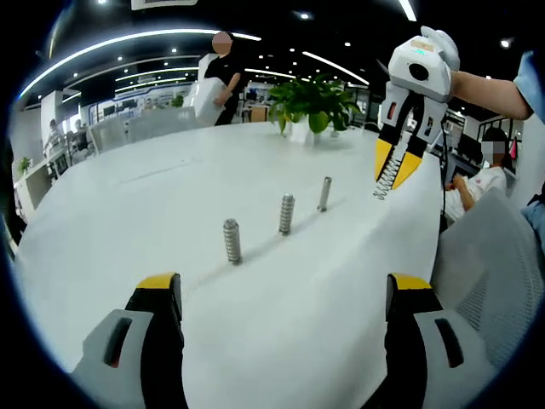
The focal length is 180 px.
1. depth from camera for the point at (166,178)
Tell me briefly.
366 mm from the camera.
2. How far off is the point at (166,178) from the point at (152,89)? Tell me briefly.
About 5762 mm.
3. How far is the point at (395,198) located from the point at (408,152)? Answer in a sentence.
I get 246 mm.
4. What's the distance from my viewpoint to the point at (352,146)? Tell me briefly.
Looks like 788 mm.
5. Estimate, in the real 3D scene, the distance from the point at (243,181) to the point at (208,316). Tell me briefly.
Best guess: 285 mm.
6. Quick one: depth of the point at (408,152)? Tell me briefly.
About 157 mm from the camera.
